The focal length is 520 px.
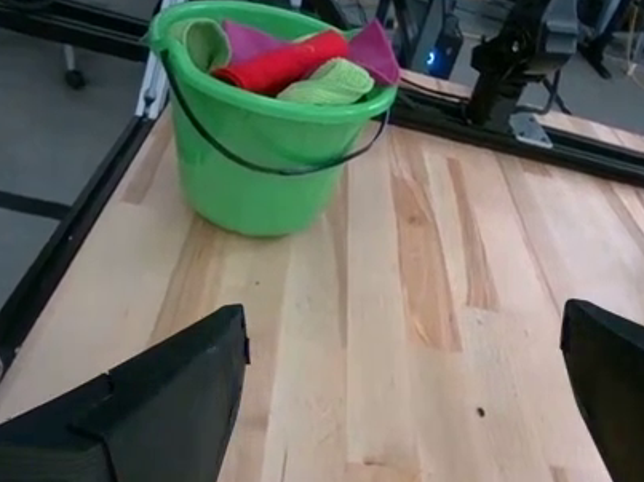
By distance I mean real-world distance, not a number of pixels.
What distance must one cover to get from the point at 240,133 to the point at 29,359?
0.172 metres

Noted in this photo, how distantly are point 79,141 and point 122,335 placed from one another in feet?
5.666

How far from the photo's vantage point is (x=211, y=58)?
35.3 cm

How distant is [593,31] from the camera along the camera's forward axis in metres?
3.995

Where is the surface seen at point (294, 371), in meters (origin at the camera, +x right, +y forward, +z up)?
(-0.016, 0.329, -0.081)

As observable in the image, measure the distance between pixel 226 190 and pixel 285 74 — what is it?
0.093 metres

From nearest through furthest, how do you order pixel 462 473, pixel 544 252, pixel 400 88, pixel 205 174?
pixel 462 473 → pixel 205 174 → pixel 544 252 → pixel 400 88

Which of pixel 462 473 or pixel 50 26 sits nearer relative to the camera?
pixel 462 473

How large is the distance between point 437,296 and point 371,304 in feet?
0.197

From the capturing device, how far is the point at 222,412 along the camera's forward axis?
3.66 inches

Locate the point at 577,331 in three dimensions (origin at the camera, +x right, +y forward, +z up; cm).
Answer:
(4.9, 9.6, -1.7)

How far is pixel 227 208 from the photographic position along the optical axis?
382 millimetres

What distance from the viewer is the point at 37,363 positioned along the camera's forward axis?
0.976ft

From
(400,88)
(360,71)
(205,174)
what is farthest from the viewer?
(400,88)

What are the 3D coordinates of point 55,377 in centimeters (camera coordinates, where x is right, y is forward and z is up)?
(-14.3, 29.3, -7.4)

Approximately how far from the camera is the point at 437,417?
0.325 meters

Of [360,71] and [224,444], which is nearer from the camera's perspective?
[224,444]

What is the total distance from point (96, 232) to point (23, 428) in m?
0.342

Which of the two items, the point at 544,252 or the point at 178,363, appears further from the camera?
the point at 544,252

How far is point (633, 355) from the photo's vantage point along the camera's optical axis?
7.8cm

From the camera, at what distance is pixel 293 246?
41.5 centimetres

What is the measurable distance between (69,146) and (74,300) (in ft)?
5.496

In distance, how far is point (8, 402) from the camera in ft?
0.912
